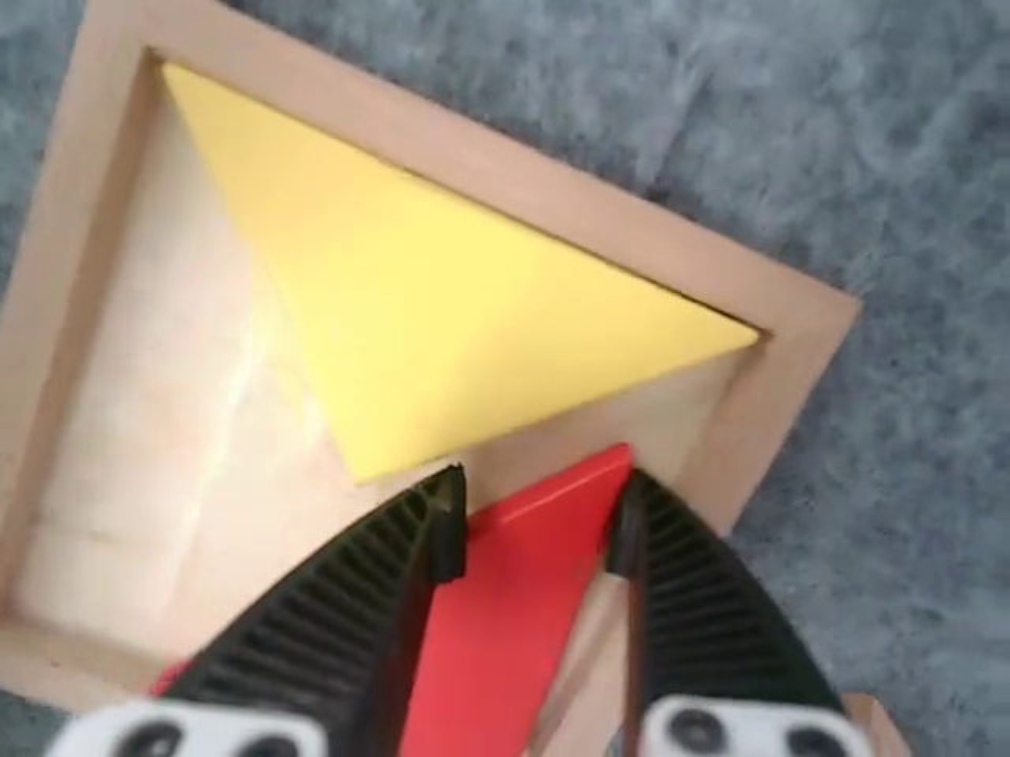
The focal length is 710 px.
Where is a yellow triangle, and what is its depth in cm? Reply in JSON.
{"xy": [428, 316], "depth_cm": 11.7}
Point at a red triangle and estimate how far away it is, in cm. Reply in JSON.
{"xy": [505, 633], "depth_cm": 12.8}
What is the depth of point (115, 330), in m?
0.123
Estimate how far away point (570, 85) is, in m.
0.111
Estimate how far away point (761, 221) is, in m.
0.115
